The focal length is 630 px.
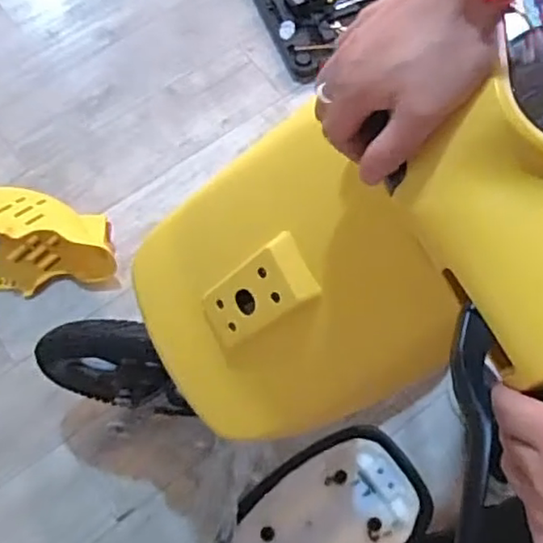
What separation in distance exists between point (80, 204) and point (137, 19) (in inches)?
20.86

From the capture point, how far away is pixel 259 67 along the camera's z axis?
156.8cm

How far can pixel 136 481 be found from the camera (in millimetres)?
1224

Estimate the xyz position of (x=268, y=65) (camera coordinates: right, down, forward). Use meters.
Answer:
(-0.005, -0.509, 1.566)

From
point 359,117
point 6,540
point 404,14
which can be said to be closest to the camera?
point 404,14

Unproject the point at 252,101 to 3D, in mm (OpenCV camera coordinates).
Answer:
(-44, -414, 1540)

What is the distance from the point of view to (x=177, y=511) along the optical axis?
1190 mm

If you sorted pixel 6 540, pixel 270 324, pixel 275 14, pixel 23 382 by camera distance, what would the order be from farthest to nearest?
1. pixel 275 14
2. pixel 23 382
3. pixel 6 540
4. pixel 270 324

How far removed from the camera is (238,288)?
0.58 m

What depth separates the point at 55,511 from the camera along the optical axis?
121.6cm

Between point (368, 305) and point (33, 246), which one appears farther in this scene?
point (33, 246)

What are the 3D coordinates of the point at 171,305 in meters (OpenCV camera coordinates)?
(-0.096, 0.034, 0.622)

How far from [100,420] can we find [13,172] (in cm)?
61.0

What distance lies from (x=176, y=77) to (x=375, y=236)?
1.19 m

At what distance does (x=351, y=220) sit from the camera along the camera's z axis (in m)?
0.49

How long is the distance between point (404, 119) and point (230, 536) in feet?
3.11

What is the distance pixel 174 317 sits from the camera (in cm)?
62.3

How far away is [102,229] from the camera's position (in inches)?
53.33

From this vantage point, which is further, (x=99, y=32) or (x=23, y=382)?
(x=99, y=32)

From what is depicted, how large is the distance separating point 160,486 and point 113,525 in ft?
0.34

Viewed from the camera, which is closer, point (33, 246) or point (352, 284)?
point (352, 284)

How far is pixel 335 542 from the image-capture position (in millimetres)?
1105

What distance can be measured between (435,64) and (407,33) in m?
0.02
